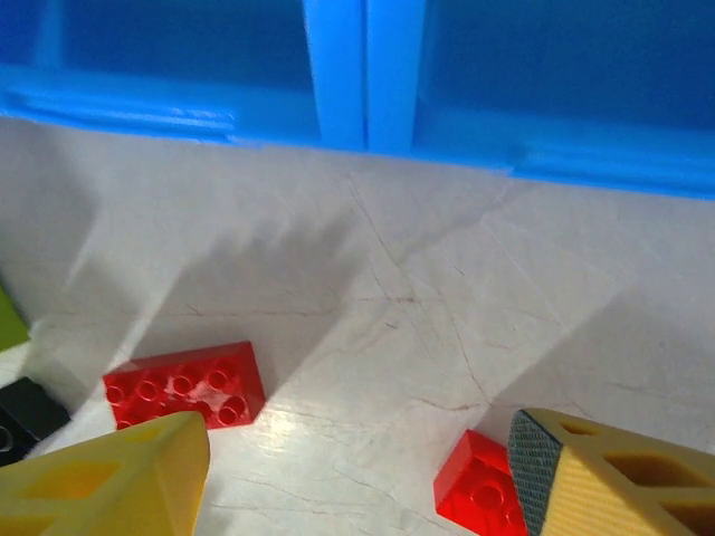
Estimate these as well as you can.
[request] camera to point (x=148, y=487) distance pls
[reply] 68 millimeters
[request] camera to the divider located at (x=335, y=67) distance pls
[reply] 94 millimeters
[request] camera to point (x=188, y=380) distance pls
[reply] 181 millimeters
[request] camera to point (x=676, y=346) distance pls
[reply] 177 millimeters
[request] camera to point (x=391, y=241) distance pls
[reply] 183 millimeters
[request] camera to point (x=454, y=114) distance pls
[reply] 118 millimeters
